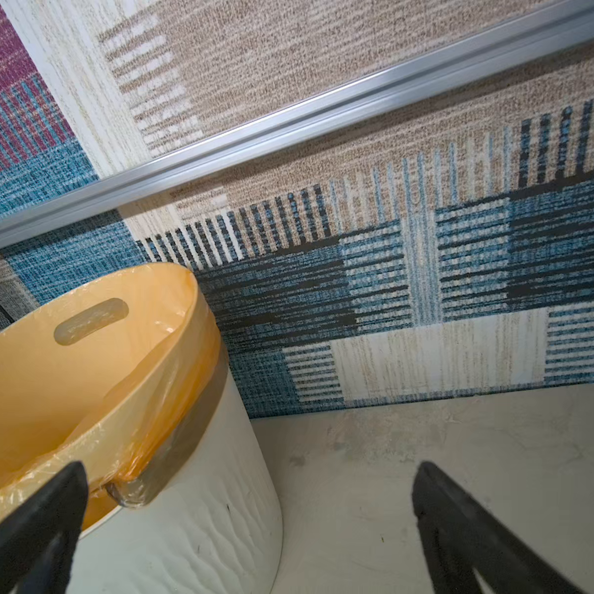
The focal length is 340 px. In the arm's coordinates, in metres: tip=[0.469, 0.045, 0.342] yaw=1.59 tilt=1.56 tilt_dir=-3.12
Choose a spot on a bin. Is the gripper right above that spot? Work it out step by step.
Bin: at (163, 454)
Spot straight below the gripper: below the image
Gap right in the image: about -0.078 m
Gap up in the image: about 0.078 m
Image right, in the arm's axes = (cos(yaw), sin(yaw)) = (cos(1.59), sin(1.59)) = (-0.019, 1.000)
Image up, in the arm's axes = (-sin(yaw), cos(yaw)) = (-1.000, -0.019)
Move = gap right * image right + gap up * image up = -0.078 * (-0.019, 1.000) + 0.078 * (-1.000, -0.019) = (-0.077, -0.079) m
Goal = tip + move = (0.469, 0.045) + (-0.077, -0.079) = (0.392, -0.034) m
Length of the move = sqrt((-0.077)^2 + (-0.079)^2) = 0.110 m
Lined up (within 0.02 m)? 0.110 >= 0.02, so no
